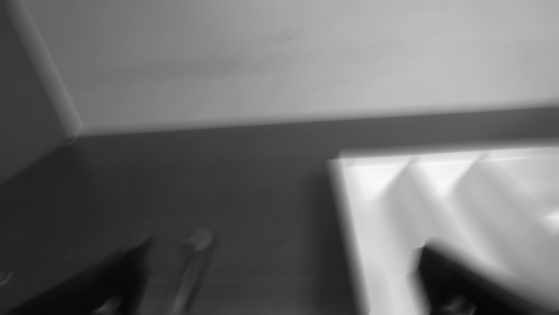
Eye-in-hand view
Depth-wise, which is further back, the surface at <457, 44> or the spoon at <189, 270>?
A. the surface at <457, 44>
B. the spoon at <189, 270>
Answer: A.
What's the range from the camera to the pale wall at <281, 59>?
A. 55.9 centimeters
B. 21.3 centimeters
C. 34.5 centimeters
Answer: A.
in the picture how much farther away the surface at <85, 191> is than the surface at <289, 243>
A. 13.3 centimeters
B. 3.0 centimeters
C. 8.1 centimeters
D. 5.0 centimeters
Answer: A.
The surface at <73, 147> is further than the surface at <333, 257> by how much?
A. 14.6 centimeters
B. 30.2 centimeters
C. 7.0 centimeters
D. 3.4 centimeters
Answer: B.
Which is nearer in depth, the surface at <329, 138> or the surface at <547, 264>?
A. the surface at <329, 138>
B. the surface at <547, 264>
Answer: B.
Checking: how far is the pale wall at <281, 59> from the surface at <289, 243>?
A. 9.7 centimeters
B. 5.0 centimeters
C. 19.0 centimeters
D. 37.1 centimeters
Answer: D.
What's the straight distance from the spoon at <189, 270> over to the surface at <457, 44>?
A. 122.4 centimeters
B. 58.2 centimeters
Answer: B.
